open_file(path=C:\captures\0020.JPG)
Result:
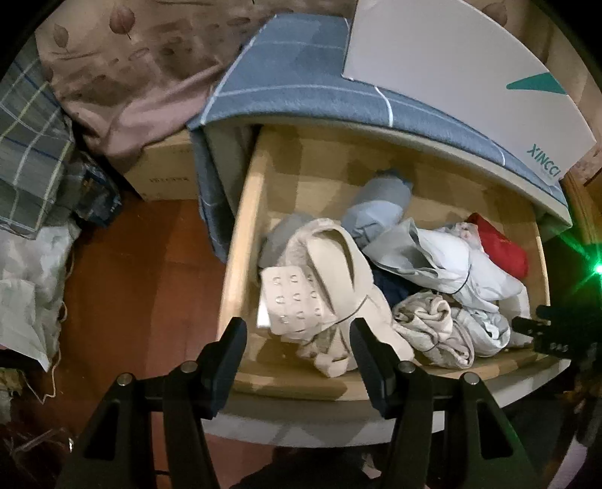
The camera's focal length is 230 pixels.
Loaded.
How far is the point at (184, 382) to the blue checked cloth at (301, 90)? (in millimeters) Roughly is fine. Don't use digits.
One hundred sixty-seven millimetres
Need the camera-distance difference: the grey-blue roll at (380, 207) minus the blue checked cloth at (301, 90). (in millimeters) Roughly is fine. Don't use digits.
Seventy-nine millimetres
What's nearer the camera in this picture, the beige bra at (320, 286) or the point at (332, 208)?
The beige bra at (320, 286)
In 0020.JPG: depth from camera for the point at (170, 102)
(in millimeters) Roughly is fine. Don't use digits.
Three hundred sixty-five millimetres
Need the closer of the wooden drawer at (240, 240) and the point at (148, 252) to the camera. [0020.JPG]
The wooden drawer at (240, 240)
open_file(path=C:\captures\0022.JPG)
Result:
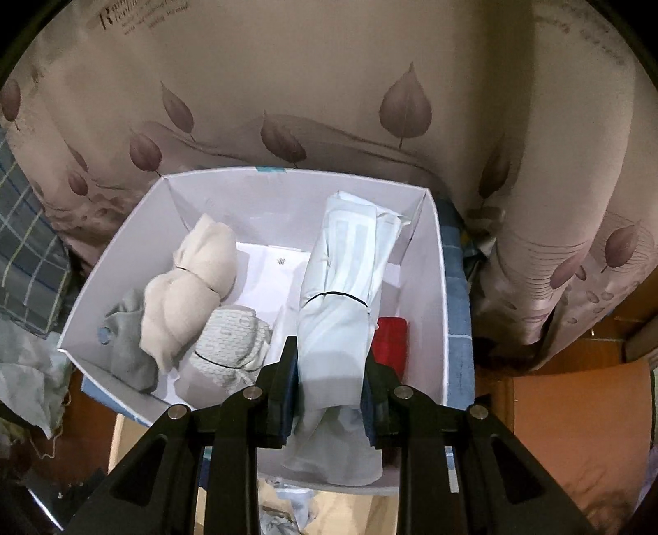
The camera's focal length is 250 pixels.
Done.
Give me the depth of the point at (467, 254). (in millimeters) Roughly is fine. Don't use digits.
Three hundred eighty-six millimetres
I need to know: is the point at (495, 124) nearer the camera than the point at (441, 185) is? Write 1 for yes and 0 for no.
1
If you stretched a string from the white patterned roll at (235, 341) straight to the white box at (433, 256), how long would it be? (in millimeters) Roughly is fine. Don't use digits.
One hundred sixty-seven millimetres
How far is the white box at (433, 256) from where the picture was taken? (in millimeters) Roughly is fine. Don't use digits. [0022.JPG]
One hundred seventy-two millimetres
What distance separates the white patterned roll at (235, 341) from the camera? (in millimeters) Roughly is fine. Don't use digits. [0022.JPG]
One hundred ninety-one millimetres
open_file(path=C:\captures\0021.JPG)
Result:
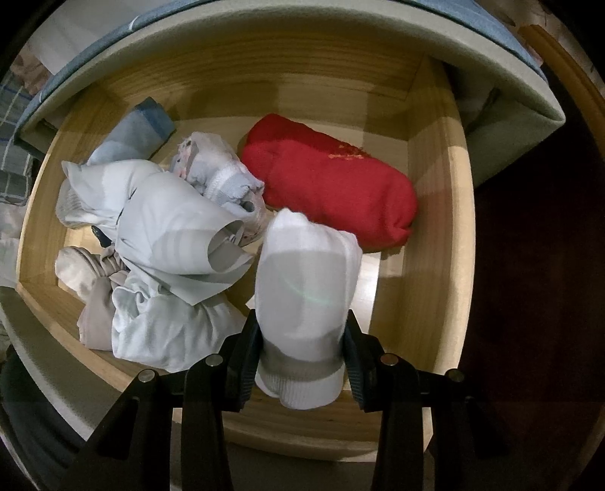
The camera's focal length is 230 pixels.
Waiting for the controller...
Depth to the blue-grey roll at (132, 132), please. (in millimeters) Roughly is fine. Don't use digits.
One hundred forty-three millimetres
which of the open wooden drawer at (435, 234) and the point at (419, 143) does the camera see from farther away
The point at (419, 143)
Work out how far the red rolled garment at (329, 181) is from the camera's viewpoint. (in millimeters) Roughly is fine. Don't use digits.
One hundred thirty millimetres
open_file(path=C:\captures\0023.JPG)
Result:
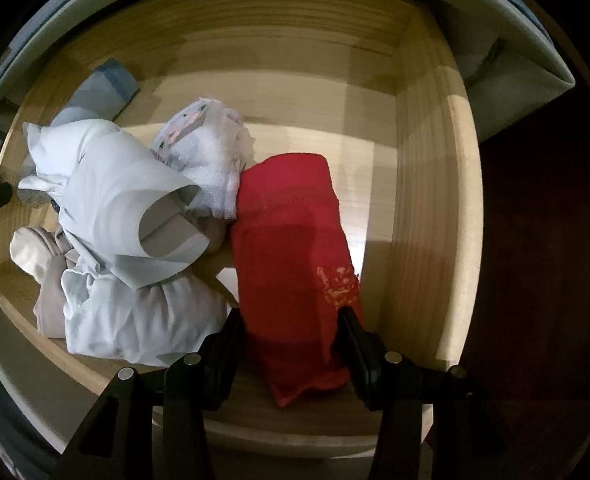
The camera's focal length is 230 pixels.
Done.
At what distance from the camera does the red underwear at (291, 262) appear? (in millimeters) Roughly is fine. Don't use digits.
One hundred millimetres
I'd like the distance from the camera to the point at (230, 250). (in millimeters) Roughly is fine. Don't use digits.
One hundred twenty-eight millimetres
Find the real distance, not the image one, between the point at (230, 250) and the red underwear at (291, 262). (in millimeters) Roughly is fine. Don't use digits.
Forty-five millimetres
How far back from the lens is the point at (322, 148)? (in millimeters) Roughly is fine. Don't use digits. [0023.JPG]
One hundred thirty-two millimetres
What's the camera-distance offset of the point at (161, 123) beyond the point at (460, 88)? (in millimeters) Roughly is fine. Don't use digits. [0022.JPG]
One hundred eleven millimetres
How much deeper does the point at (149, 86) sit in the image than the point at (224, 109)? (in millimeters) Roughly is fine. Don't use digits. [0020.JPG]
Two hundred thirty-two millimetres
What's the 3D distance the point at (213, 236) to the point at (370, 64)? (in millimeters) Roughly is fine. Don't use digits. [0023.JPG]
One hundred seventy millimetres
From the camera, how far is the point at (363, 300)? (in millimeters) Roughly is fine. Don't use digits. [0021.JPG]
One hundred sixty-three millimetres
